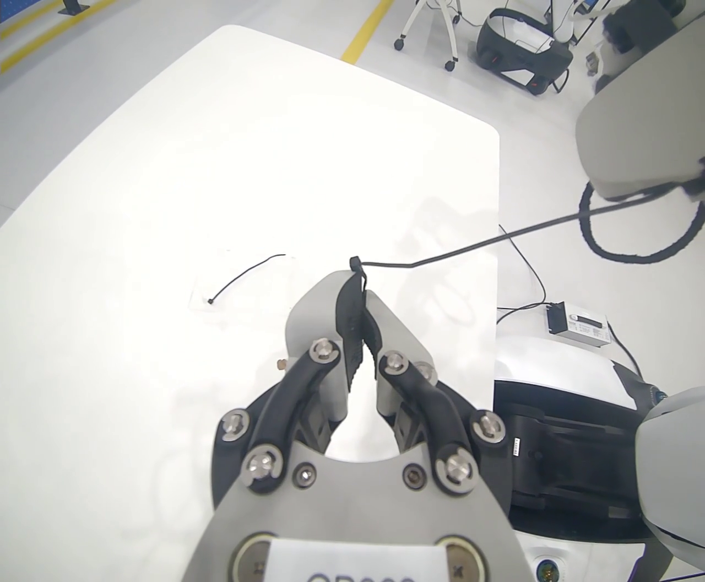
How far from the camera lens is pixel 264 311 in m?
0.286

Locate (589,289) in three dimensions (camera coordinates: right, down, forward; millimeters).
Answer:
(1167, -11, 1275)

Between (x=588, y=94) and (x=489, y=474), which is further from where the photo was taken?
(x=588, y=94)

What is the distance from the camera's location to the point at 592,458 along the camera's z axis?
0.601m

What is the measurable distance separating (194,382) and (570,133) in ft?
8.639

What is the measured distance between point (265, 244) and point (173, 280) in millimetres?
105

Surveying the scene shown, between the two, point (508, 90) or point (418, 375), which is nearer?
point (418, 375)

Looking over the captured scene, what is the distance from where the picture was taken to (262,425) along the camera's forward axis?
6.9 cm

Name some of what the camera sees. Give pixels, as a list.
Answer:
- thin black plastic zip tie (469, 248)

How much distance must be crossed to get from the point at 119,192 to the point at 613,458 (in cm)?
109.8

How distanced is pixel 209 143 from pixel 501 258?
4.071 feet

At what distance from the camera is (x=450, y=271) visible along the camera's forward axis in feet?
1.190

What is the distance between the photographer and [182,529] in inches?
7.88

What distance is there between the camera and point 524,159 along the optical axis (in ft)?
5.132

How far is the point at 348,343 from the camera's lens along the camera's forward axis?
4.37 inches

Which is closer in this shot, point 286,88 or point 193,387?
point 193,387

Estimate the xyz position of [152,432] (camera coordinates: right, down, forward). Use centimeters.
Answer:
(-18.1, 12.4, 22.1)

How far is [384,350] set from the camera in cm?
9.6
